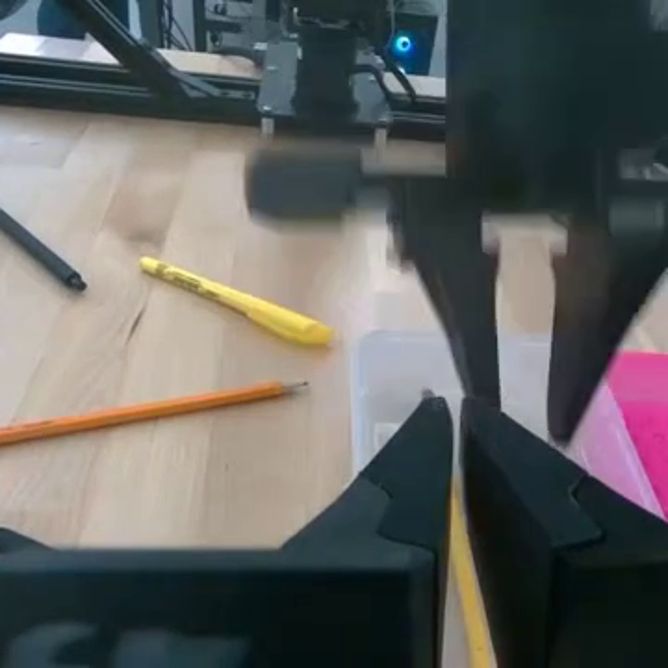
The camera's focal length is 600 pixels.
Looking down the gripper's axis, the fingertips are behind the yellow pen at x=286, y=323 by 9.5 inches.
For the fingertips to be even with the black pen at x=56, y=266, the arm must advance 10.4 inches.
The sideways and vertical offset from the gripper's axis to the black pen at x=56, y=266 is 8.8 inches to the left and 1.4 inches down.
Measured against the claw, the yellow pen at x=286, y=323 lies left.
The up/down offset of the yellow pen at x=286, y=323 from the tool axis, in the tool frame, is 2.6 inches down.
